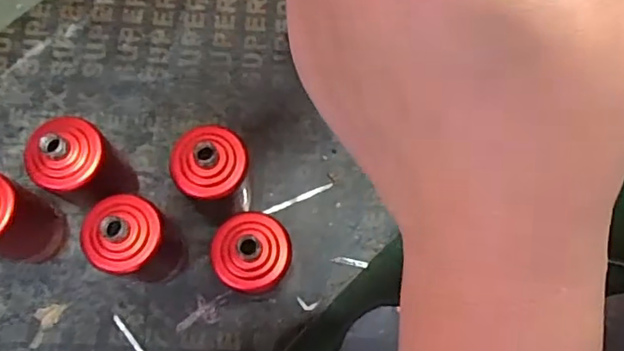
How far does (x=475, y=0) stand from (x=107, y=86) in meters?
0.755

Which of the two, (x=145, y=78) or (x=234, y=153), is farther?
(x=145, y=78)

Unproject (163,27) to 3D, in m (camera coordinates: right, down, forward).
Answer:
(-0.215, -0.215, 0.812)

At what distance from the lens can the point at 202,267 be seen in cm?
73.4

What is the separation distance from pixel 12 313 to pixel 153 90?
0.340 metres

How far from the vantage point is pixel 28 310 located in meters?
0.703

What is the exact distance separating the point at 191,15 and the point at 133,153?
0.224m

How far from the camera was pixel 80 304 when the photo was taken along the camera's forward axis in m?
0.710

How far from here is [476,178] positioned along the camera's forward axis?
0.121 meters

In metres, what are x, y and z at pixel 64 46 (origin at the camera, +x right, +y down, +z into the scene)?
(-0.353, -0.185, 0.797)

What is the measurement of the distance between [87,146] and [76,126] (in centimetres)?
2.7

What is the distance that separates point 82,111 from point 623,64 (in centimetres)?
76.5

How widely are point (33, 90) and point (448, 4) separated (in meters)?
0.794

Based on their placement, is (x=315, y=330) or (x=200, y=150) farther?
(x=315, y=330)

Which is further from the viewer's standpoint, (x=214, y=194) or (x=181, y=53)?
(x=181, y=53)

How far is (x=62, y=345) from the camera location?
694 mm

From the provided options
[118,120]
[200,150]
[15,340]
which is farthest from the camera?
[118,120]

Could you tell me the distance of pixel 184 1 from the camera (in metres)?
0.828

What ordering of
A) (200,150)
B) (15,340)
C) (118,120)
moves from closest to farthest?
(200,150) < (15,340) < (118,120)

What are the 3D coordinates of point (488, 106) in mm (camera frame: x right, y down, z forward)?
(36, -14, 114)

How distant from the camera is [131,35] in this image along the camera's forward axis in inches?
31.74

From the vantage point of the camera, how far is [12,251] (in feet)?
2.272

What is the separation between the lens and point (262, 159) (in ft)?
2.509
